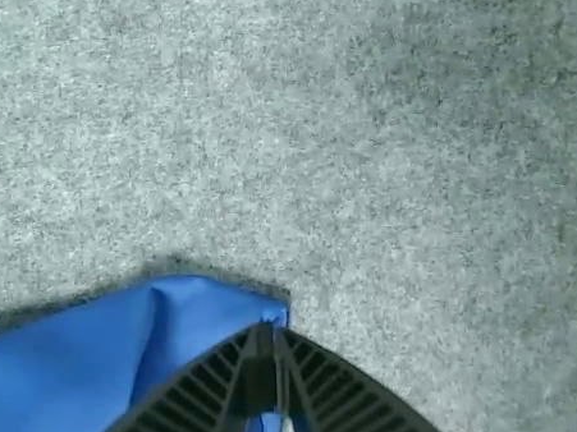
[request] Please report how much more distance separates the camera from the spot at x=76, y=260 than from the blue shirt near x=40, y=407. Measure in metres. Just the number.
[reply] 0.040
[request] In the actual world, the spot at x=399, y=142 is how far from the spot at x=476, y=364? Measure in metres. Just the number.
[reply] 0.097
[request] Depth estimate for the spot at x=196, y=270, please. Measure in metres. Just the number.
[reply] 0.245
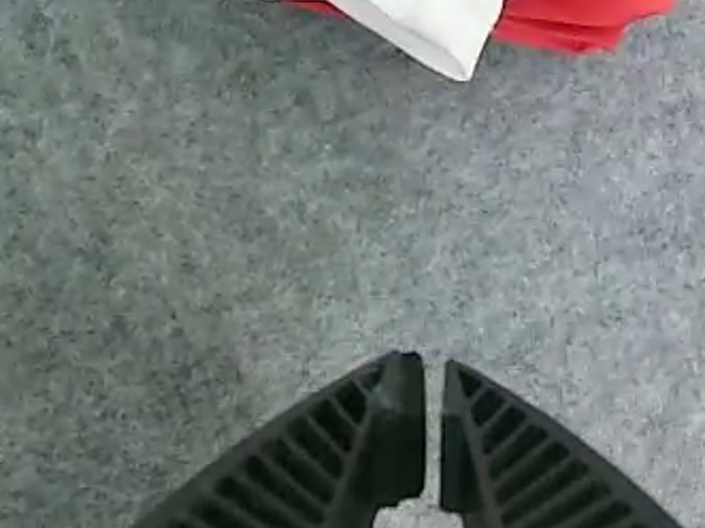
[request] Please report how much more distance separates the camera from the spot at x=548, y=356 than from the spot at x=309, y=414. Measure in metres. Just the number.
[reply] 0.163
[request] In the actual world, the spot at x=691, y=77 is how far from the spot at x=548, y=356? Measure in metres. Just the number.
[reply] 0.095
[request] Depth estimate for the spot at x=192, y=369, please. Measure in metres. Just the number.
[reply] 0.272
